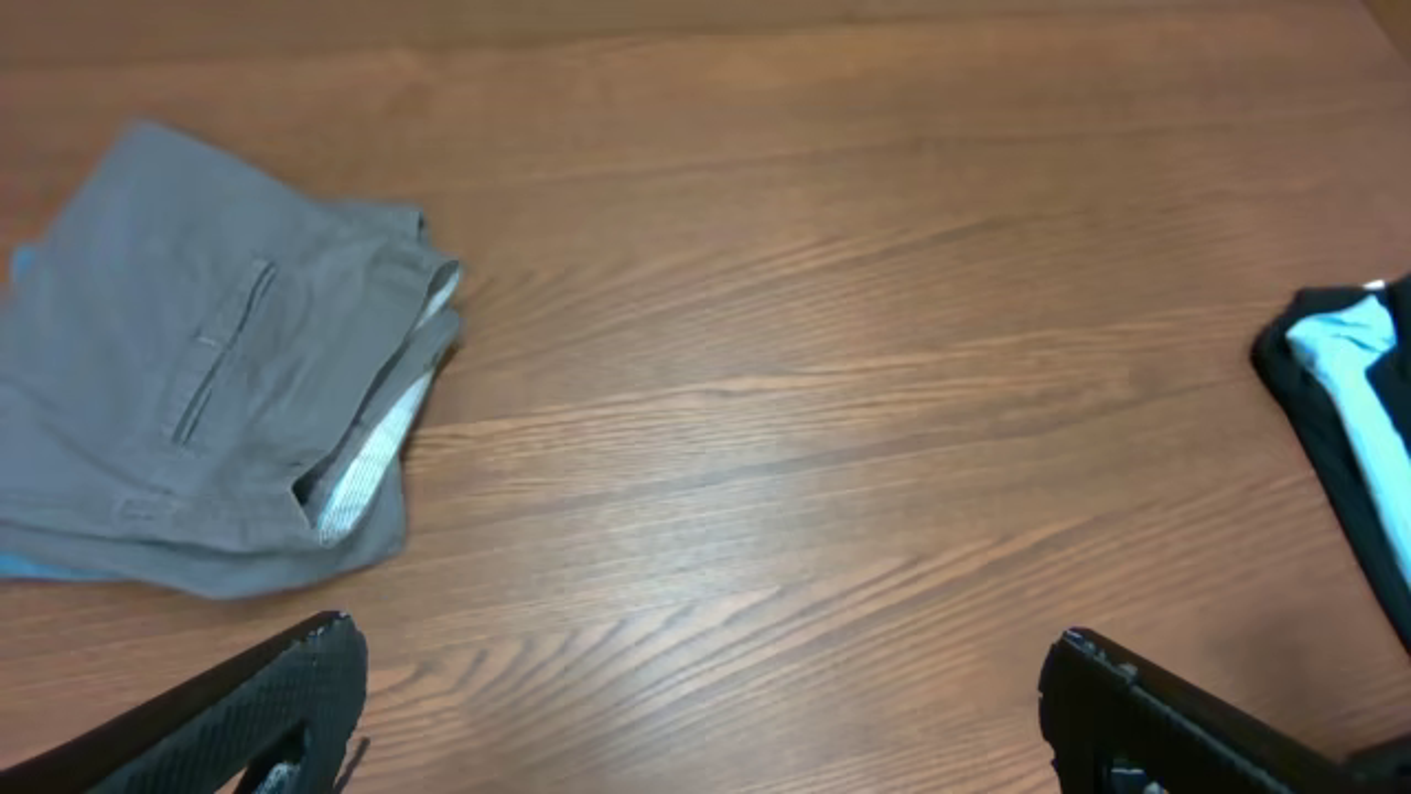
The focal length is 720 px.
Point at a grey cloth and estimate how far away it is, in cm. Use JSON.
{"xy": [228, 318], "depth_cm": 45.4}
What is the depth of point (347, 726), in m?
0.094
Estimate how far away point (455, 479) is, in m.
0.514
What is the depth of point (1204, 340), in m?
0.655
